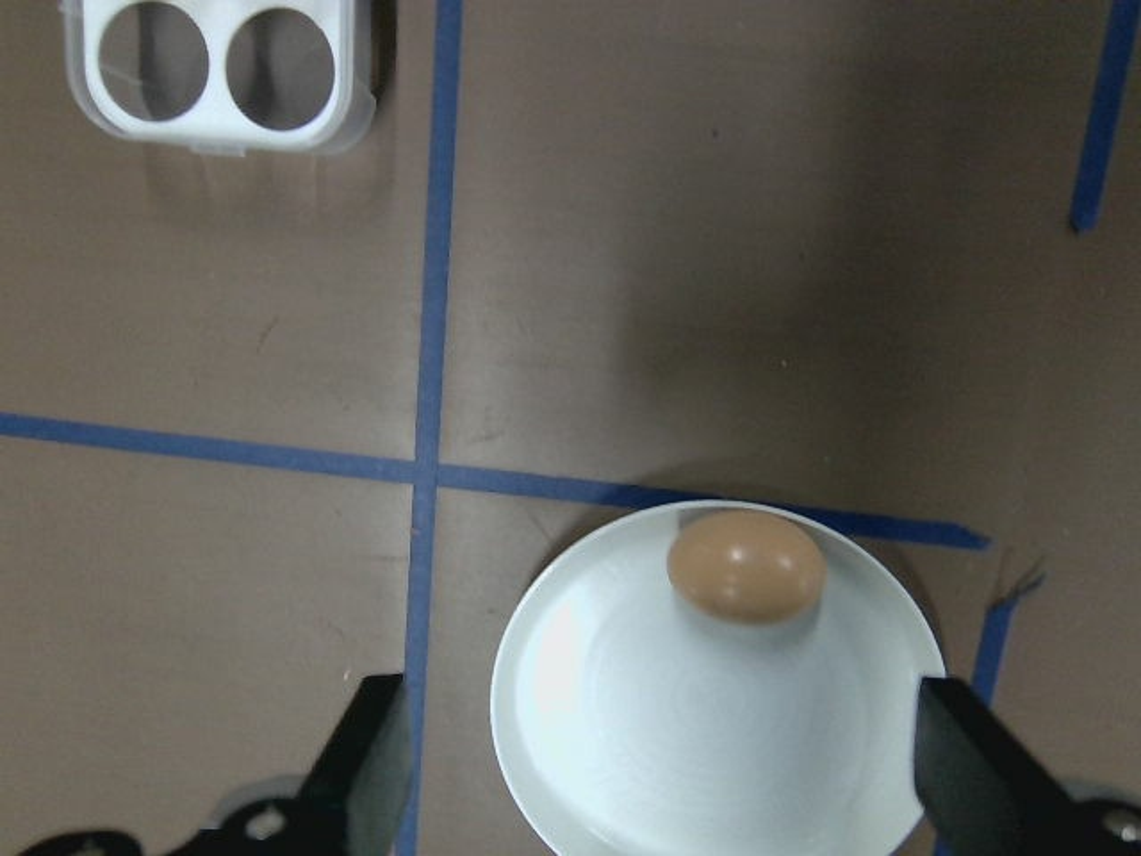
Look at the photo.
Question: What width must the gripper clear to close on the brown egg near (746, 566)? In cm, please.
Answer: 5.7

